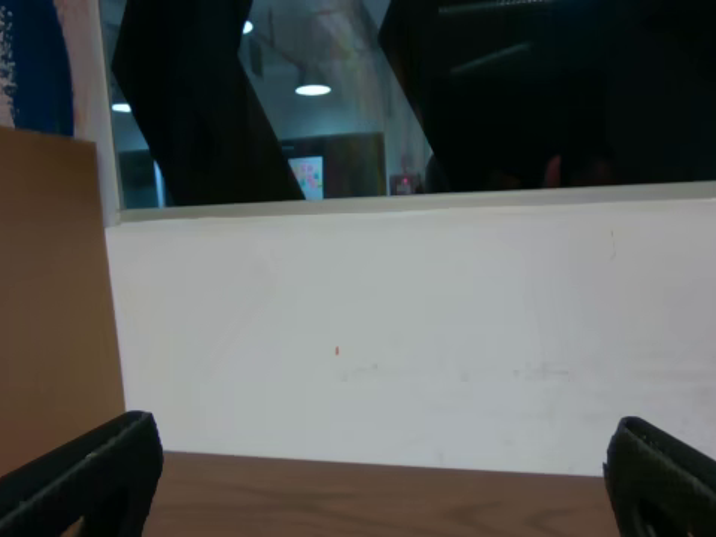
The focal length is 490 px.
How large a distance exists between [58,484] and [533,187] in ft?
2.097

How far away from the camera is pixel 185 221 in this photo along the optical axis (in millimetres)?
708

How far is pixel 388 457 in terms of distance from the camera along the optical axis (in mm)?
689

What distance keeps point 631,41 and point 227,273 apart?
0.611m

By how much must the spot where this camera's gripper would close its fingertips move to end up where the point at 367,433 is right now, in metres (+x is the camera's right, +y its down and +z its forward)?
(0.011, 0.201, 0.596)

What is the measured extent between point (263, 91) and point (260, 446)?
0.522 meters

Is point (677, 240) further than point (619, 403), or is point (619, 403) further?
point (619, 403)

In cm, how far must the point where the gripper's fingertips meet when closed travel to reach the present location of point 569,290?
56.5

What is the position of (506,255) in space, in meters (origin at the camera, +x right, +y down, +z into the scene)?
(0.189, -0.016, 0.608)

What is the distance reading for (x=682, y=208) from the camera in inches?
21.73

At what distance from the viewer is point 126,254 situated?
737 mm

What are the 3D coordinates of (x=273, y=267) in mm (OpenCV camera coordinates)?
(-117, -1, 685)

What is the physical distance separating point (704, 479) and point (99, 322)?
0.782 metres

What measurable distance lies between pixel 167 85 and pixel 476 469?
2.320ft

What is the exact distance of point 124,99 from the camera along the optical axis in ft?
2.438

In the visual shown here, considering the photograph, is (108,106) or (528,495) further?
(108,106)

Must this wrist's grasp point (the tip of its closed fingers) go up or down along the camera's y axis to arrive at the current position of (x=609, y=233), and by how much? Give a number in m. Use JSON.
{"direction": "up", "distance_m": 0.077}

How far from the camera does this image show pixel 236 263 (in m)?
0.698

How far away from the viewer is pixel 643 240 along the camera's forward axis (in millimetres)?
567

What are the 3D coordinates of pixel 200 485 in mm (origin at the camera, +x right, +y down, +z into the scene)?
(-213, 295, 665)

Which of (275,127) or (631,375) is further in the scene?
(275,127)

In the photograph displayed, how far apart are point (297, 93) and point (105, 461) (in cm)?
66.3

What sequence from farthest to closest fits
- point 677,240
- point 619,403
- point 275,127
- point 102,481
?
point 275,127, point 619,403, point 677,240, point 102,481

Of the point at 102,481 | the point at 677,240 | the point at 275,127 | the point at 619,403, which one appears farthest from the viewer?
the point at 275,127

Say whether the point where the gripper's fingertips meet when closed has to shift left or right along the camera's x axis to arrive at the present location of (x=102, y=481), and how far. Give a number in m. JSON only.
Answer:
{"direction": "left", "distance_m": 0.045}

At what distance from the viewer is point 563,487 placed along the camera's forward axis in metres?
0.606

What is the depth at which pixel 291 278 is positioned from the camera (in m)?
0.682
